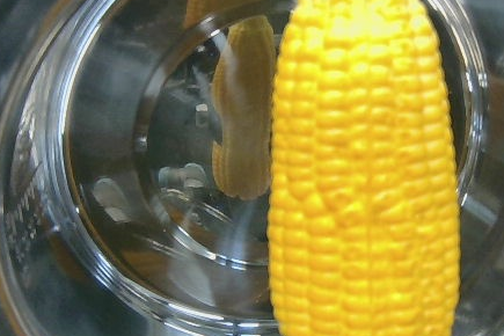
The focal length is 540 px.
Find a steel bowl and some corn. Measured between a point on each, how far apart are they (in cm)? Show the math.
Steel bowl: pixel (96, 238), depth ≈ 23.8 cm
Corn: pixel (364, 189), depth ≈ 11.4 cm
Gap across the image ≈ 11.2 cm
Depth gap = 23.8 − 11.4 = 12.4 cm
Straight-line distance = √(gap across the image² + depth gap²) = √(11.2² + 12.4²) = 16.7 cm
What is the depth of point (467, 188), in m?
0.265
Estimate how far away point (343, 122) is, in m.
0.110
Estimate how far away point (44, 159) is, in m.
0.206
